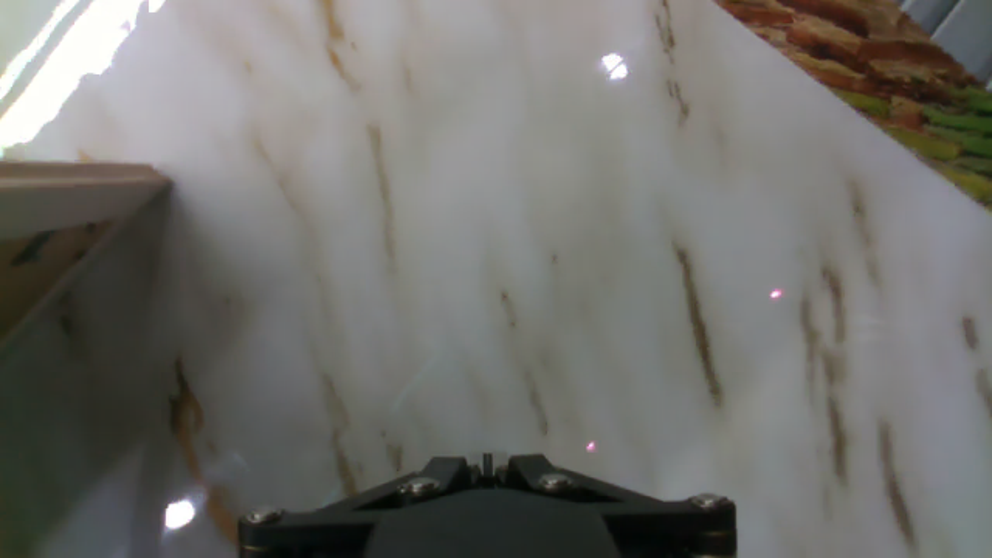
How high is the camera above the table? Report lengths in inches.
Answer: 14.8
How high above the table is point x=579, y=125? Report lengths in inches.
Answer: 0.0
